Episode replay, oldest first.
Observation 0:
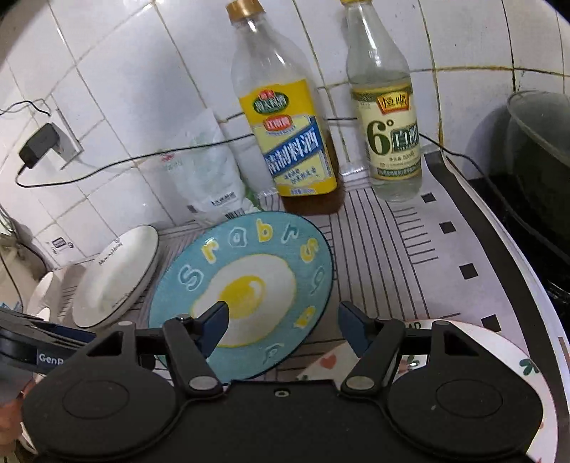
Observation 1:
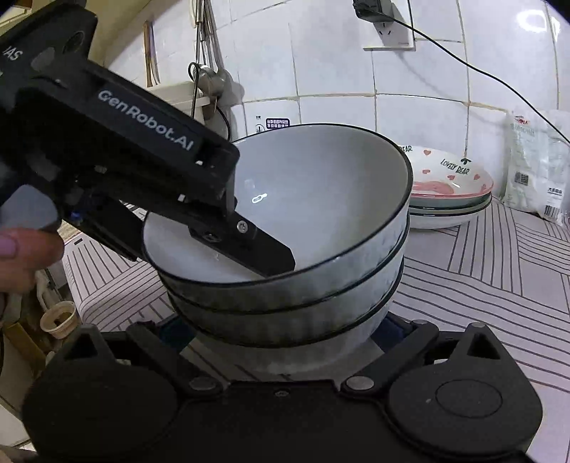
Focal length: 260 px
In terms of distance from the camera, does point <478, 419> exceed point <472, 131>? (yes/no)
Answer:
No.
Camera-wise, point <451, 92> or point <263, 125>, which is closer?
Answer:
Point <451, 92>.
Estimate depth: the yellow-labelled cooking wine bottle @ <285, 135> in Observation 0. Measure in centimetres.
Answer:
25.3 cm.
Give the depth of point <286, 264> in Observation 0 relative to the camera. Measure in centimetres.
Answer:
27.7 cm.
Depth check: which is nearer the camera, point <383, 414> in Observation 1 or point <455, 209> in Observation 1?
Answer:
Point <383, 414> in Observation 1.
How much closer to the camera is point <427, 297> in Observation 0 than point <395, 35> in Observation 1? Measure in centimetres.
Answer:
7.2 cm.
